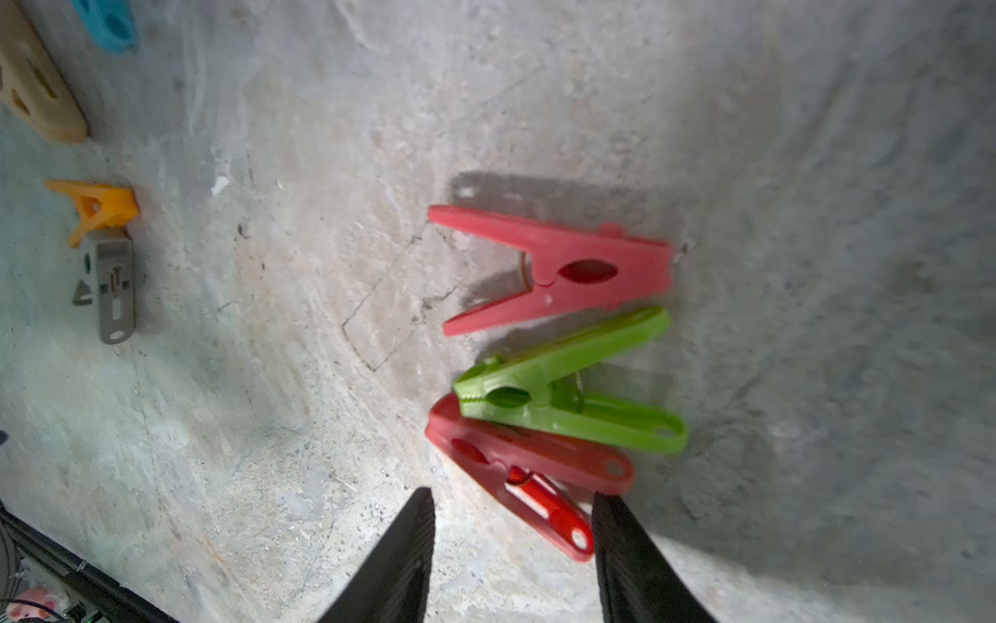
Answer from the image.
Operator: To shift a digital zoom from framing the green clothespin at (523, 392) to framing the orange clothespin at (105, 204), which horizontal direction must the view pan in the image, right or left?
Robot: left
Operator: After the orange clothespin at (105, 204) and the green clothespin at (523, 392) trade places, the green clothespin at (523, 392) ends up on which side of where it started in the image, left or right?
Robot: left
